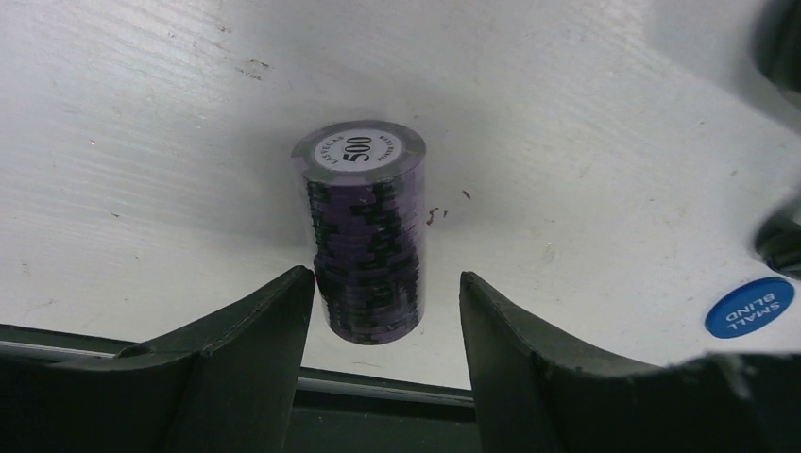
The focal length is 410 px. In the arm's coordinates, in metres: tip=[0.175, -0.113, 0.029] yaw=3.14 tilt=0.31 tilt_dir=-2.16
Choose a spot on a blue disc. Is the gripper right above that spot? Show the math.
Blue disc: at (752, 306)
Where the gripper would land: (384, 278)
Error right in the image ≈ 0.216 m
Error up in the image ≈ -0.071 m
Image right, in the arm's axes = (cos(yaw), sin(yaw)) = (cos(3.14), sin(3.14)) = (-1.000, 0.002)
Image up, in the arm's axes = (-sin(yaw), cos(yaw)) = (-0.002, -1.000)
Move = error right × image right + error up × image up = 0.216 × (-1.000, 0.002) + (-0.071) × (-0.002, -1.000) = (-0.216, 0.071) m
New position = tip + move = (0.175, -0.113) + (-0.216, 0.071) = (-0.041, -0.042) m
Length of the move = √((-0.216)² + 0.071²) = 0.227 m
Lined up (within 0.02 m)? 0.227 ≥ 0.02, so no
